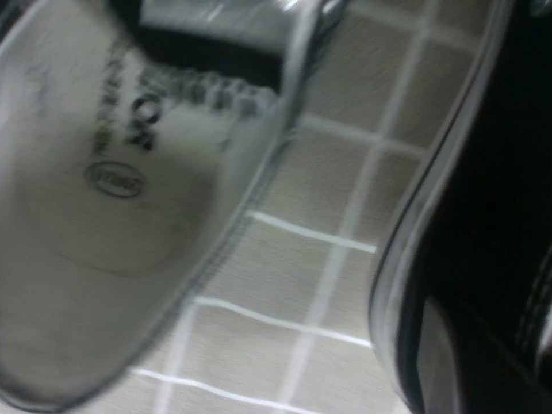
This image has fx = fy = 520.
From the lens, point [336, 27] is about 17.1 centimetres away.
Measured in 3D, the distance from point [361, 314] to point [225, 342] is 5.7 centimetres.
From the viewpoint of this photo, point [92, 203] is 18.2 centimetres away.
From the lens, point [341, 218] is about 19.6 centimetres away.
